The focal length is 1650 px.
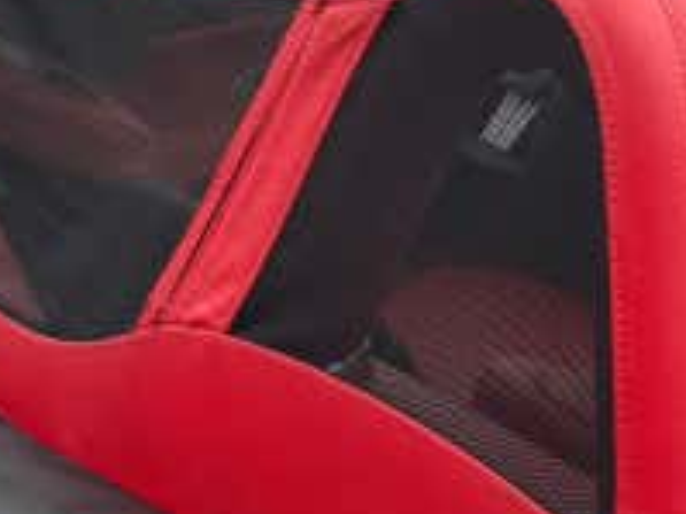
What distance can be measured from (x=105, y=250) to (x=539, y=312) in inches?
16.7

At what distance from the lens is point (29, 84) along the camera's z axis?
4.76ft

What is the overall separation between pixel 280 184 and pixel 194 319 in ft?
0.41

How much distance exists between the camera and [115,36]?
1352mm

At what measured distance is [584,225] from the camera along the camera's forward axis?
3.42 ft

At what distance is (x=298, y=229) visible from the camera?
118 centimetres

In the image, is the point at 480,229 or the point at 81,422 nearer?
the point at 480,229

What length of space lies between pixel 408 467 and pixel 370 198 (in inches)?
7.3

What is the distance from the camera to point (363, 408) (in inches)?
44.8

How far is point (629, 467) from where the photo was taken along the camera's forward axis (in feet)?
3.37

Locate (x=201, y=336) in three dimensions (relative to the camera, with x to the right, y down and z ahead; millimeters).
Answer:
(-105, 59, 1219)

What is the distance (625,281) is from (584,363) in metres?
0.07

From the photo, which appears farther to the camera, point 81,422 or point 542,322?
point 81,422

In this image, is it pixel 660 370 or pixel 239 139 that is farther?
pixel 239 139

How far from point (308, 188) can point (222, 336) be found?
0.42ft

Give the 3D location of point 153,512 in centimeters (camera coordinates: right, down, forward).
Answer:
(-14, 19, 125)

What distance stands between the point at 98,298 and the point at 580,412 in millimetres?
450

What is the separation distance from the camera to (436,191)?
1.11 m

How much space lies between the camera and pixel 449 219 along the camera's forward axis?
111cm

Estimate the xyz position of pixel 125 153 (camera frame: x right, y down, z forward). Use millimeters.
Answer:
(-179, -85, 1346)

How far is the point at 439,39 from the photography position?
1.10 meters
